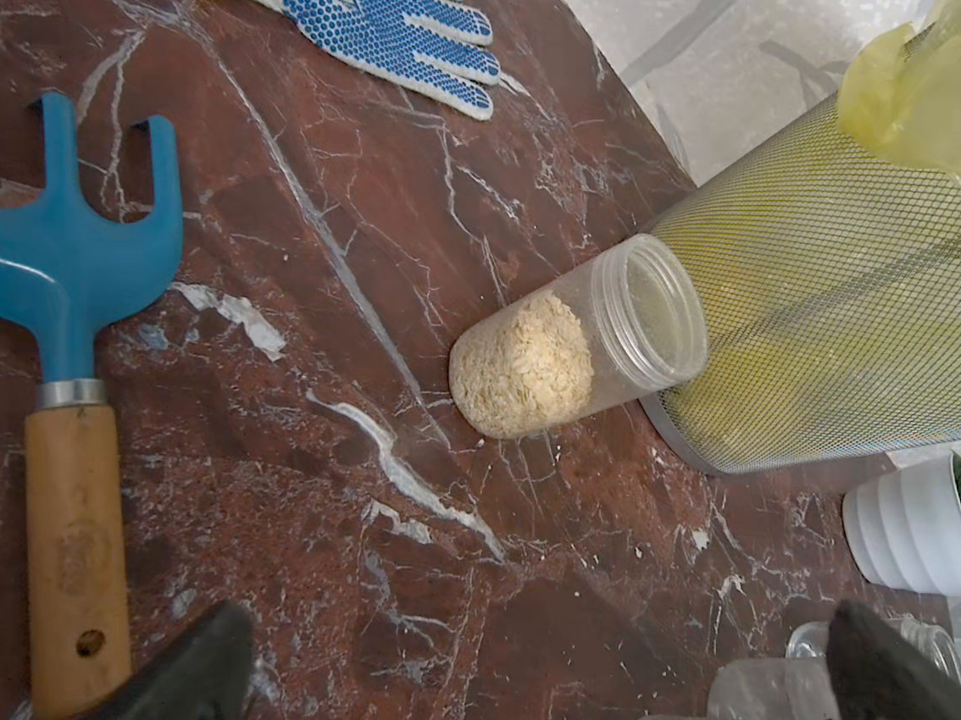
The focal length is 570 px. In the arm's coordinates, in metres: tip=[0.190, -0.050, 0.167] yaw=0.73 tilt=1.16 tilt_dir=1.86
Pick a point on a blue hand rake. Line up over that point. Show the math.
Blue hand rake: at (43, 245)
Spot straight below the gripper: (213, 644)
Offset right in the picture: about -0.085 m
Offset up in the picture: about 0.104 m
Picture right, in the arm's axes = (cos(yaw), sin(yaw)) = (cos(0.73), sin(0.73)) = (0.745, 0.667)
Picture up, in the arm's axes = (-sin(yaw), cos(yaw)) = (-0.667, 0.745)
Move = offset right * picture right + offset up * picture up = -0.085 * (0.745, 0.667) + 0.104 * (-0.667, 0.745) = (-0.133, 0.021) m
Goal = tip + move = (0.190, -0.050) + (-0.133, 0.021) = (0.057, -0.029) m
Distance to move = sqrt((-0.133)^2 + 0.021^2) = 0.135 m
Lined up to begin with (within 0.02 m)? 0.135 >= 0.02, so no
